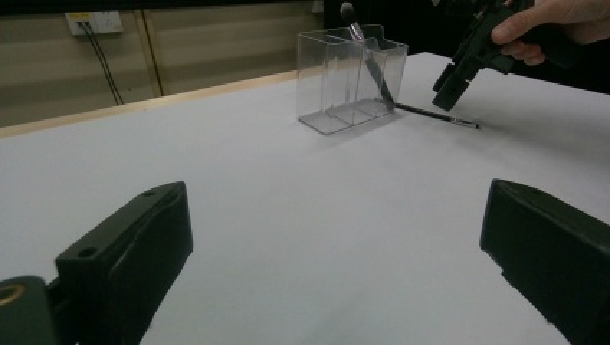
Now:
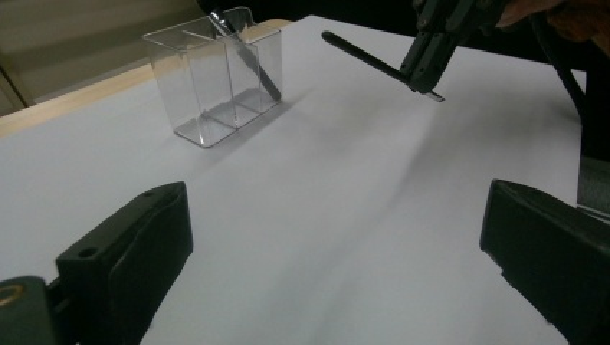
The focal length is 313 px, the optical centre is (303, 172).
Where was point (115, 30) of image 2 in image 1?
[244, 57]
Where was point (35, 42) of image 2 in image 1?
[186, 59]
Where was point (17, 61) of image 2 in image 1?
[170, 72]
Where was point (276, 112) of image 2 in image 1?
[389, 119]
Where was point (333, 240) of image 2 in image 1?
[435, 224]
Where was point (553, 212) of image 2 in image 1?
on the gripper
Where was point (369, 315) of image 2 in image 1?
[468, 290]
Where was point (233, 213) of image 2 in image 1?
[343, 184]
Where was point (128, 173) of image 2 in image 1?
[259, 141]
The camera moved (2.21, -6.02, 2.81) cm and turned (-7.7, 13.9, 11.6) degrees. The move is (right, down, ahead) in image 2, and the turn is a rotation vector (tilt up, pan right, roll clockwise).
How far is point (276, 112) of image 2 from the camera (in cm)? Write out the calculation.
Same point in image 1: (389, 119)
Lens distortion: small
Corrected for the turn = (389, 119) rotated by (7.7, -13.9, -11.6) degrees = (296, 68)
Parallax in y = 68 - 112 = -44 px
Pixels from centre = 68 - 172 = -104 px
Depth = (focal length * move down - pixels from centre * move ahead) / parallax = (313 * (-6.02) - (-104) * 2.81) / (-44) = (-1884.26 - (-292.24)) / (-44) = -1592.02 / (-44) = 36.2 cm
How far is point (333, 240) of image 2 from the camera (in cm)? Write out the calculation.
Same point in image 1: (435, 224)
Lens distortion: small
Corrected for the turn = (435, 224) rotated by (7.7, -13.9, -11.6) degrees = (355, 161)
Parallax in y = 161 - 240 = -79 px
Pixels from centre = 161 - 172 = -11 px
Depth = (focal length * move down - pixels from centre * move ahead) / parallax = (313 * (-6.02) - (-11) * 2.81) / (-79) = (-1884.26 - (-30.91)) / (-79) = -1853.35 / (-79) = 23.5 cm
